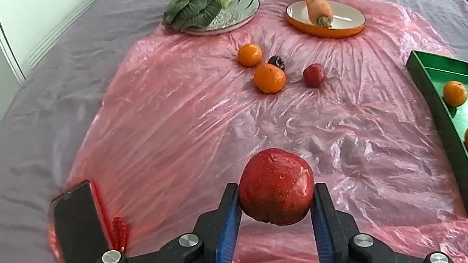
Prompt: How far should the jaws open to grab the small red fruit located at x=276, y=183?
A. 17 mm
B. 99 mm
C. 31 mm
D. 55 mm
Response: C. 31 mm

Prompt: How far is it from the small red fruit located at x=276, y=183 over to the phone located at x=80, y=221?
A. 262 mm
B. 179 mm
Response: A. 262 mm

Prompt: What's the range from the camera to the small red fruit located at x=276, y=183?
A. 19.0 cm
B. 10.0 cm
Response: B. 10.0 cm

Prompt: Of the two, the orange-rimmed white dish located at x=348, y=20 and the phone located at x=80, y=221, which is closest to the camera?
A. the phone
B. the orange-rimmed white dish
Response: A. the phone

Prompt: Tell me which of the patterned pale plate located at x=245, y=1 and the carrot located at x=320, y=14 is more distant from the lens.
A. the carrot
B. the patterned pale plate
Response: B. the patterned pale plate

